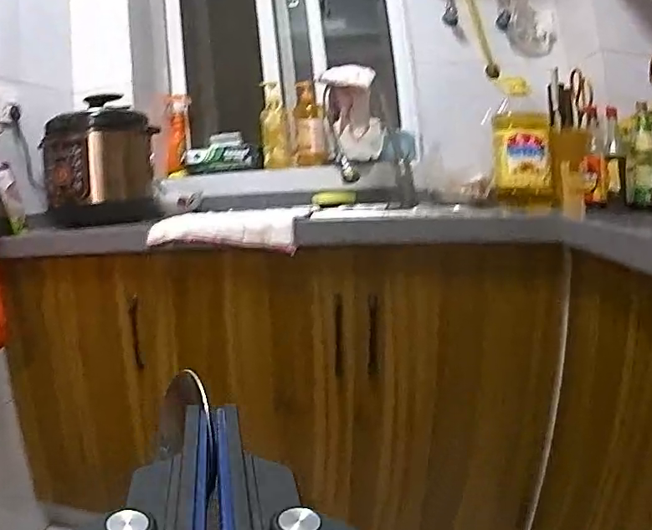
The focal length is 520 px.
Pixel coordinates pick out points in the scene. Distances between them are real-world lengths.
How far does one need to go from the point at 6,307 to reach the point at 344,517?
0.884 metres

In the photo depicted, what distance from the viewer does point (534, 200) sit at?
1.218 metres

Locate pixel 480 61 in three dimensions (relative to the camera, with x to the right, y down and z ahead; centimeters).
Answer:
(46.2, -56.9, 134.4)

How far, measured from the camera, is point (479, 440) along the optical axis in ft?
3.092

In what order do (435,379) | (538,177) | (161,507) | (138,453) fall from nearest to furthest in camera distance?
(161,507)
(435,379)
(138,453)
(538,177)

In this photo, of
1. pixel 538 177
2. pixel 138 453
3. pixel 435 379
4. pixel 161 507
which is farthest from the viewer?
pixel 538 177

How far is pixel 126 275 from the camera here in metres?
0.954

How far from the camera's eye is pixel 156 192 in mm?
1311

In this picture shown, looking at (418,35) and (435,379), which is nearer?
(435,379)

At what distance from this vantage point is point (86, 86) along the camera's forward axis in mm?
1318

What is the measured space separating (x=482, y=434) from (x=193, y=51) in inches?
55.20

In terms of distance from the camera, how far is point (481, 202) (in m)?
1.259

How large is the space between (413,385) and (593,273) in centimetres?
38.8

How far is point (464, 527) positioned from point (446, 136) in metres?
0.966

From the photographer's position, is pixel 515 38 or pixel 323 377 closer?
pixel 323 377

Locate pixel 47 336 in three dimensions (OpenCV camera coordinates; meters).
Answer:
(-0.598, 0.152, 0.992)

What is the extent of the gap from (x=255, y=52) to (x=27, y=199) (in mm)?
859

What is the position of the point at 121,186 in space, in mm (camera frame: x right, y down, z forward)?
(-453, -183, 1088)

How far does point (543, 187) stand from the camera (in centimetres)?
120.5

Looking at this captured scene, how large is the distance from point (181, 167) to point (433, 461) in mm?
1102

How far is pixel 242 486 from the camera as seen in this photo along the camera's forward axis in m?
0.087

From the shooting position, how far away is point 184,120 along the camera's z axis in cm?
155.2

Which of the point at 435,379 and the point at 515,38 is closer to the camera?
the point at 435,379
